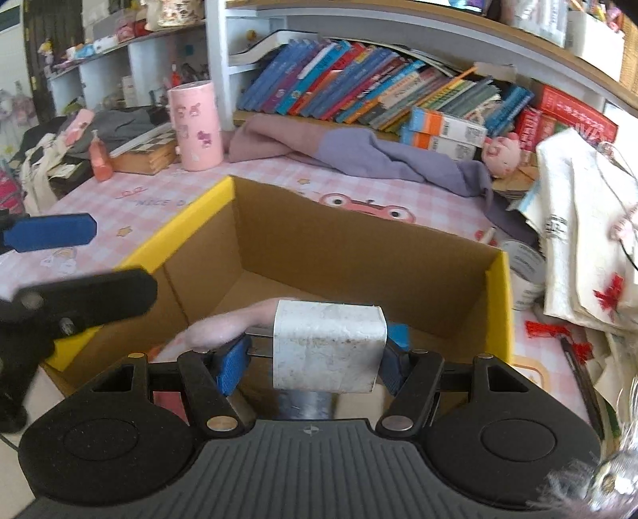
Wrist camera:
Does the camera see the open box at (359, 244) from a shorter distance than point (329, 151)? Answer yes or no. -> yes
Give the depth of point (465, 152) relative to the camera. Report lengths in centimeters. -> 47.0
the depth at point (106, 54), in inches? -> 28.3
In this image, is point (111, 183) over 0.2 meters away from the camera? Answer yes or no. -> yes
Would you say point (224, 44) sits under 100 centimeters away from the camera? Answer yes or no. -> yes
